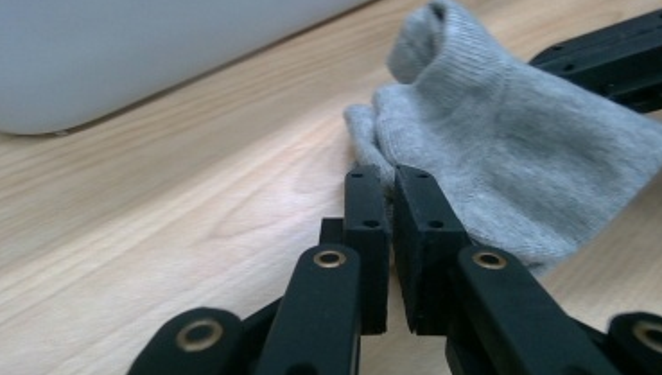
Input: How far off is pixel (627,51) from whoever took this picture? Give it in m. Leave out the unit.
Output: 0.101
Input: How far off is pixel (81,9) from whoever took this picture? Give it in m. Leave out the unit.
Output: 0.116
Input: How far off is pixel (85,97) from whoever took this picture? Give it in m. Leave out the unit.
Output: 0.135
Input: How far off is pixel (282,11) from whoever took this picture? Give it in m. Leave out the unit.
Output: 0.164
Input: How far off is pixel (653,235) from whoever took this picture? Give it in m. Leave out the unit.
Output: 0.133
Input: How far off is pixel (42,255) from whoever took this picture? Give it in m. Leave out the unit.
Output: 0.119
